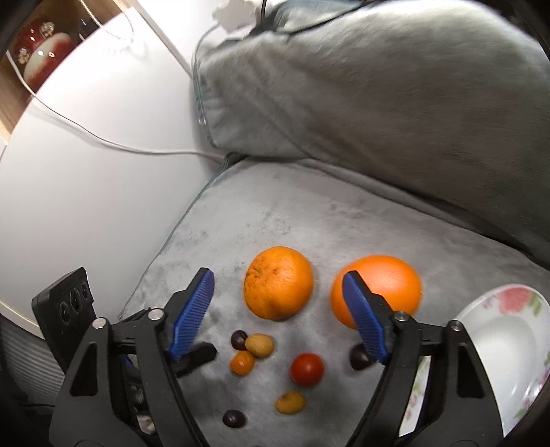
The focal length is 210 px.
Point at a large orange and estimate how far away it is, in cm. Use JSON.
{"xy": [277, 286], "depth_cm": 17.3}
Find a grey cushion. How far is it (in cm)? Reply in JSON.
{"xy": [258, 205], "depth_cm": 30.7}
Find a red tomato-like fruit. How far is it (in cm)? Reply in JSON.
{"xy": [308, 367], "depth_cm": 14.4}
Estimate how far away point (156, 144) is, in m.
0.312
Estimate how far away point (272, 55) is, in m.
0.167
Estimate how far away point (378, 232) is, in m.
0.205
